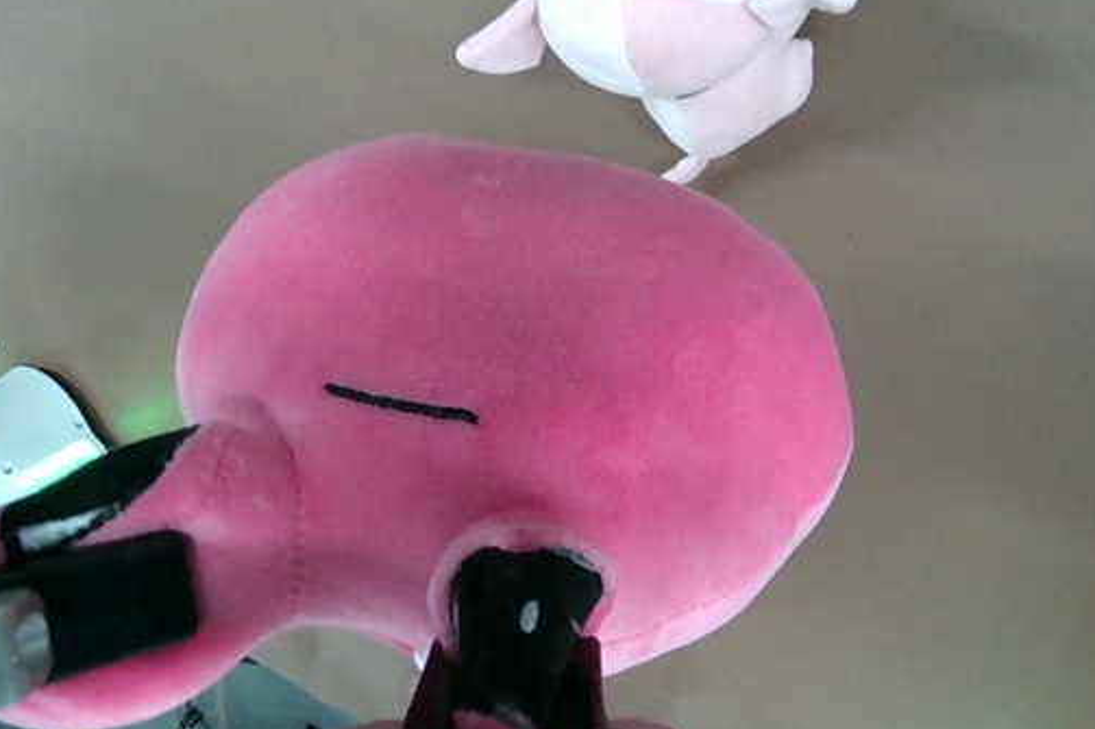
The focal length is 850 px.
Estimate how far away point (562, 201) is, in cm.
19.1
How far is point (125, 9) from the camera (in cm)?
65.4
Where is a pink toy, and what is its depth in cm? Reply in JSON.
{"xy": [458, 349], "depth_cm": 17.4}
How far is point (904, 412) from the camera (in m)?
0.511
